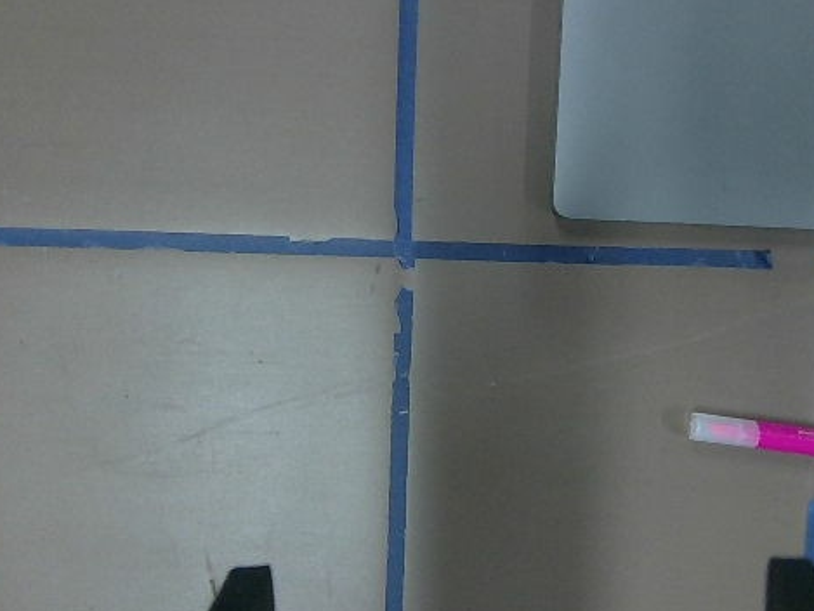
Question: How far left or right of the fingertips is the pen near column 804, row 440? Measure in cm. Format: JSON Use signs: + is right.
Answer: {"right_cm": 18.4}

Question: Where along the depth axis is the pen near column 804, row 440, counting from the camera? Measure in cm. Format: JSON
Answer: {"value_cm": 45.3}

